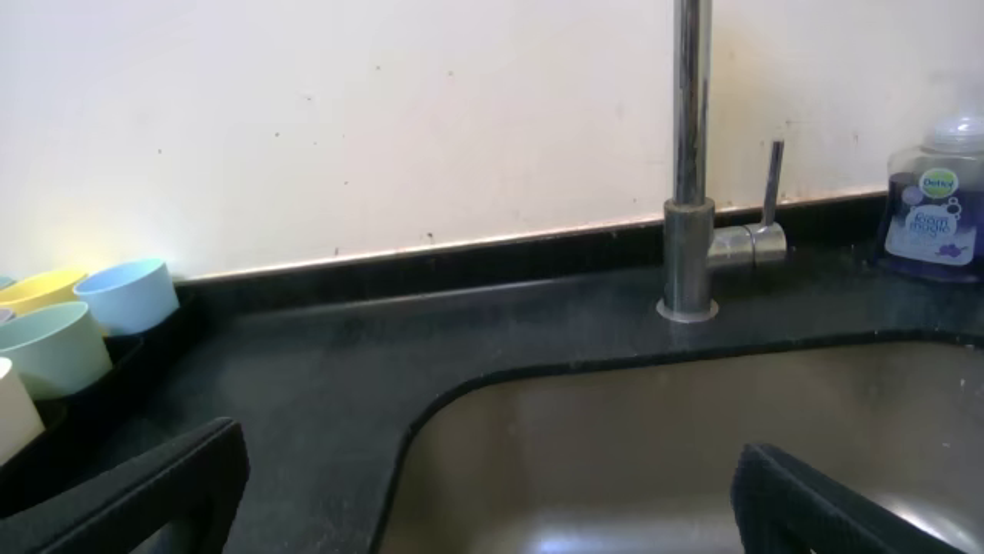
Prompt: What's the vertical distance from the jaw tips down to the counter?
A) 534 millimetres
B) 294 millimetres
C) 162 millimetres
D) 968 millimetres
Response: C) 162 millimetres

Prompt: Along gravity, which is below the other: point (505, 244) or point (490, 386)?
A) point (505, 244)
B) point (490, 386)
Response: B) point (490, 386)

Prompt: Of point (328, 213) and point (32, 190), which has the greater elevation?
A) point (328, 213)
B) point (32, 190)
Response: B) point (32, 190)

